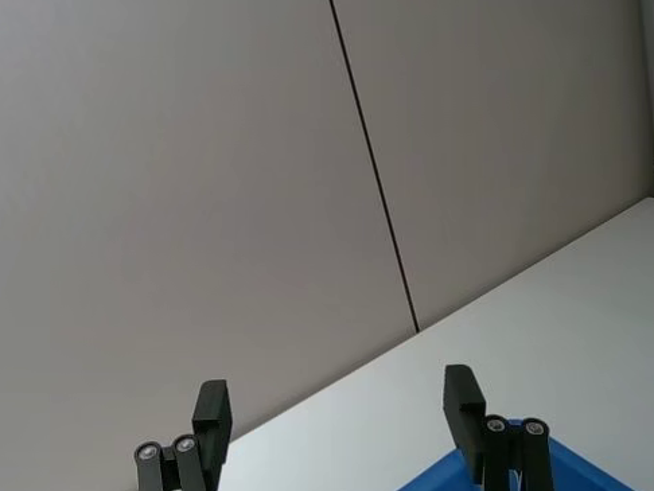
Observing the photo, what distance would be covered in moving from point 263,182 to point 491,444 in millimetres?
379

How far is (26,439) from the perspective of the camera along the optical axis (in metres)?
0.449

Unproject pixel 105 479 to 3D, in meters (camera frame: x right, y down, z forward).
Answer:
(-0.202, 0.214, 0.489)

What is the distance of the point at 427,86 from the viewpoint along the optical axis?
1.852 ft

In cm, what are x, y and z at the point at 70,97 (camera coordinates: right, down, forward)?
(-20.5, -11.8, 41.0)

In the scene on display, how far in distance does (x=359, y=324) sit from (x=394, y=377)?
0.067 meters

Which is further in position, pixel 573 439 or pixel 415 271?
pixel 415 271

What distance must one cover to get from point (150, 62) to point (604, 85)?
1.894 feet

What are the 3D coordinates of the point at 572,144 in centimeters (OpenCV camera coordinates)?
(31.7, -13.1, 68.6)

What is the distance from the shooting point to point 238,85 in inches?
18.52

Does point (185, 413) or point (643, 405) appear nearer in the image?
point (643, 405)

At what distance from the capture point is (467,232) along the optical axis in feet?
2.081

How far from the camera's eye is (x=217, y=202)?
0.485 meters

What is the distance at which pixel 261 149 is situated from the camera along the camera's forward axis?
19.43 inches

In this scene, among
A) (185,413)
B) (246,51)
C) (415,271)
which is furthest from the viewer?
(415,271)

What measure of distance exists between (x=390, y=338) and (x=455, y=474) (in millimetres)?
275

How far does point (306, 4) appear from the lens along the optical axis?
0.483 meters

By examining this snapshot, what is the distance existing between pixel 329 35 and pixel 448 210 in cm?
24.1

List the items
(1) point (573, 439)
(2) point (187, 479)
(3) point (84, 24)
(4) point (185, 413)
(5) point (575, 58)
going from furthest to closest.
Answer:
(5) point (575, 58), (4) point (185, 413), (1) point (573, 439), (3) point (84, 24), (2) point (187, 479)

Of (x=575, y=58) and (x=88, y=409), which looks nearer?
(x=88, y=409)

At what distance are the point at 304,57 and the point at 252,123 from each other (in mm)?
82

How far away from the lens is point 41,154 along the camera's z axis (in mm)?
409

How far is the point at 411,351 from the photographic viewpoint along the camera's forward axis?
0.594m
